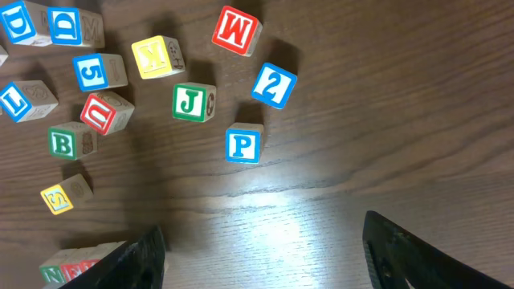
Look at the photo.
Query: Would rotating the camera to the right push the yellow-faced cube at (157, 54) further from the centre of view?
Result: Yes
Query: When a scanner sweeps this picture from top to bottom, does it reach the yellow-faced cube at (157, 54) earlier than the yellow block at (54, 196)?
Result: Yes
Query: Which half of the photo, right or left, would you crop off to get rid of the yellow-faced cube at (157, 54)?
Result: Left
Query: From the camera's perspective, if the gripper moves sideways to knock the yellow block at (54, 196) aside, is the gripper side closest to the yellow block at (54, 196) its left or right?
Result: Left
